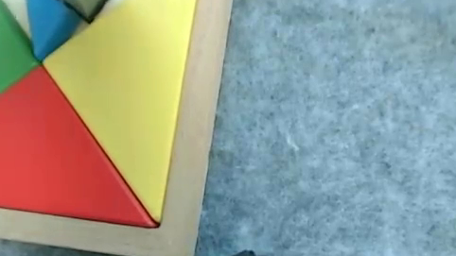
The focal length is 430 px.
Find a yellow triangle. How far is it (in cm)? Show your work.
Pixel: (117, 71)
Edge pixels: (46, 67), (181, 89)
Size in the image = √((181 - 46)² + (89 - 67)²) = 137 px
Actual size ≈ 4.6 cm
Distance from the camera = focal length · actual size / size in the image = 430 · 4.6 / 137 = 14.4 cm
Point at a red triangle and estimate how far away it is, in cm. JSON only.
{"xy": [38, 161], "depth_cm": 13.7}
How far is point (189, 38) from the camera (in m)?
0.140
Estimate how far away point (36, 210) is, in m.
0.136
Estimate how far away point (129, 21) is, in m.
0.141
